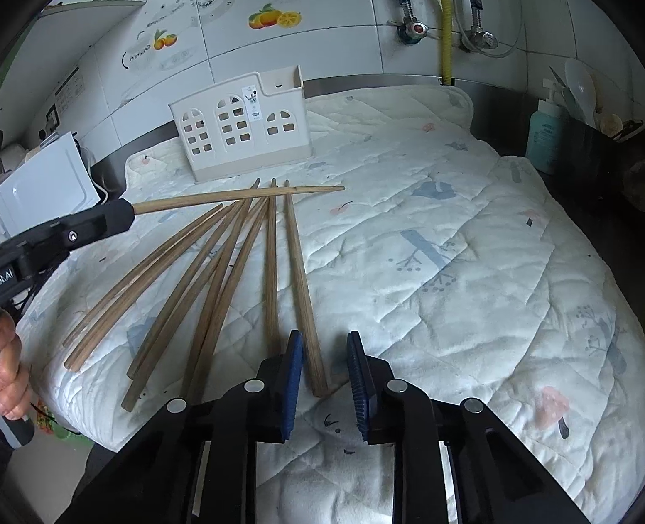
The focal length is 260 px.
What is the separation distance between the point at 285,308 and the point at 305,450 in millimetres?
82

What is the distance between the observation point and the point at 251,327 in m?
0.142

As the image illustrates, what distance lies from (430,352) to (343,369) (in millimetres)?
44

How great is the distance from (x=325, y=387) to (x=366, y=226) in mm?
127

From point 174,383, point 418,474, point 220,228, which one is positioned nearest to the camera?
point 418,474

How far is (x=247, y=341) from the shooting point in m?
0.135

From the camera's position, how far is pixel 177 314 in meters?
0.153

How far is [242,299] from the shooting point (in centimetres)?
16.0

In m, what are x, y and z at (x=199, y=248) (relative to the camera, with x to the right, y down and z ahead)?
(-0.112, -0.014, 0.215)

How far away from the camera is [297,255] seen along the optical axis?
0.177 m

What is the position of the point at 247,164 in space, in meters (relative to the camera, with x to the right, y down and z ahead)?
(-0.107, -0.141, 0.338)

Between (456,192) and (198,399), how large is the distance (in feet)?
0.870

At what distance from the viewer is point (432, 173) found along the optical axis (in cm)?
25.7

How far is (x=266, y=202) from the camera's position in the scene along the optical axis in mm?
252

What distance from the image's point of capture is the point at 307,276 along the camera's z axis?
0.166 metres

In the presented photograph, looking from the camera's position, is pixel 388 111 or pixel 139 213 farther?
pixel 388 111

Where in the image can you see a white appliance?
[40,192]
